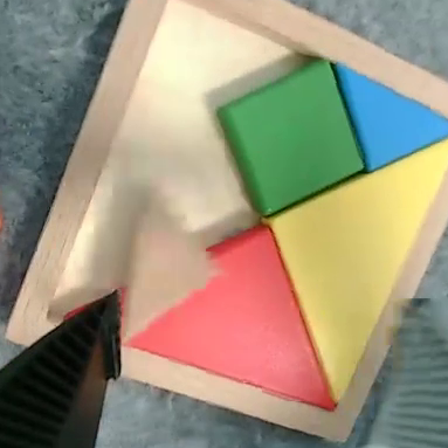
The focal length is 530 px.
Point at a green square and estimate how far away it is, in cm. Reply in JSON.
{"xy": [288, 132], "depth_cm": 16.1}
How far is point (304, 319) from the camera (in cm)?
17.0
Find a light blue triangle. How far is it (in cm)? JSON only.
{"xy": [392, 126], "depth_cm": 16.5}
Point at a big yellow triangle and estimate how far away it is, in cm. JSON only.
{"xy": [345, 241], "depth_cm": 16.7}
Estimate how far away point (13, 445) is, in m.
0.083
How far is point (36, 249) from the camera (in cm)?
15.6
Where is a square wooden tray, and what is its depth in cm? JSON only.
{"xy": [202, 36], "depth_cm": 16.0}
